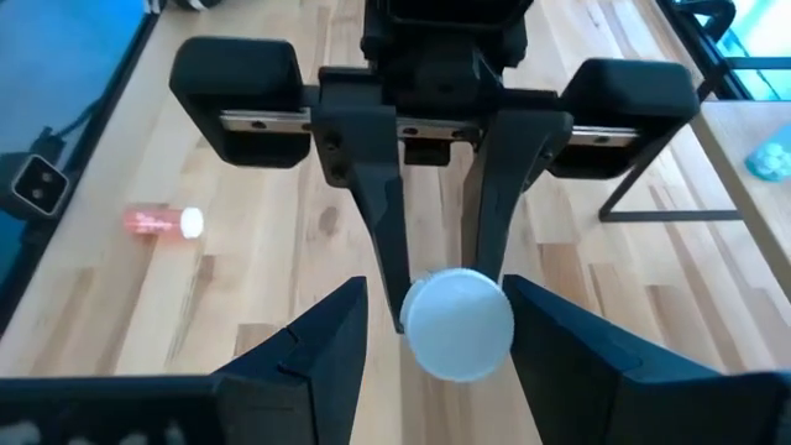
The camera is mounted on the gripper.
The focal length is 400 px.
### In a Ken Burns effect going from the rounded white cap at (x=190, y=215) to the blue bottle at (x=768, y=162), does the view drift left or right?
Right.

### Which of the gripper's sides, left or right, faces the blue bottle at (x=768, y=162) from the wrist camera's view?
Right.

### Which would a tape measure from the camera show a bigger reading for, the blue bottle at (x=768, y=162) or the rounded white cap at (x=190, y=215)?
The rounded white cap.

### If the camera moved only as far as the blue bottle at (x=768, y=162) is away, would it still fall short of the rounded white cap at (x=190, y=215)?
Yes.

